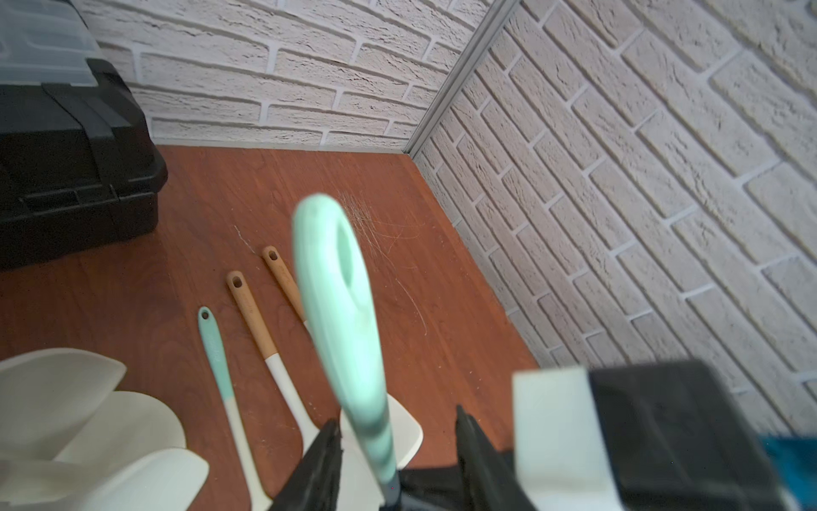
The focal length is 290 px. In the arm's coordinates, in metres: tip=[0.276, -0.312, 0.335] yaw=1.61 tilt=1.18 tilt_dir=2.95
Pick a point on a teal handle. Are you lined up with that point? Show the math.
Teal handle: pixel (208, 327)
Spot straight below the gripper: (260, 475)
Error right in the image ≈ -0.101 m
Error up in the image ≈ 0.139 m
Image right, in the arm's axes = (cos(yaw), sin(yaw)) = (cos(1.61), sin(1.61)) = (-0.039, 0.999)
Image up, in the arm's axes = (-sin(yaw), cos(yaw)) = (-0.999, -0.039)
Move = error right × image right + error up × image up = -0.101 × (-0.039, 0.999) + 0.139 × (-0.999, -0.039) = (-0.135, -0.106) m
New position = tip + move = (0.276, -0.312) + (-0.135, -0.106) = (0.141, -0.418) m
Distance to move = √((-0.135)² + (-0.106)²) = 0.172 m
Lined up (within 0.02 m)? 0.172 ≥ 0.02, so no
